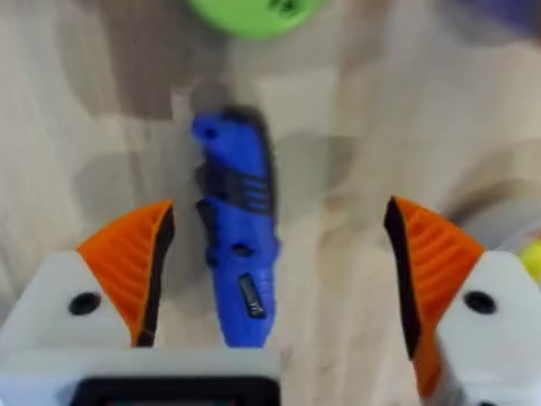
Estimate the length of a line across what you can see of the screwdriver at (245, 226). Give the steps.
Real size ≈ 4.6 cm
Edges: (206, 229), (275, 224)
Size in the image = sqrt((275 - 206)^2 + (229 - 224)^2) = 69 px
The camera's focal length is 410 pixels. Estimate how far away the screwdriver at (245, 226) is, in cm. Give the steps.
Depth = focal length * real size / size in the image = 410 * 4.6 / 69 = 27.3 cm
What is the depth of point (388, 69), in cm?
27.7
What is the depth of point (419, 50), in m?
0.275
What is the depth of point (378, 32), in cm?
26.0
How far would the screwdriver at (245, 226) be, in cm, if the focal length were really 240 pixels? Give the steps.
Depth = focal length * real size / size in the image = 240 * 4.6 / 69 = 16.0 cm
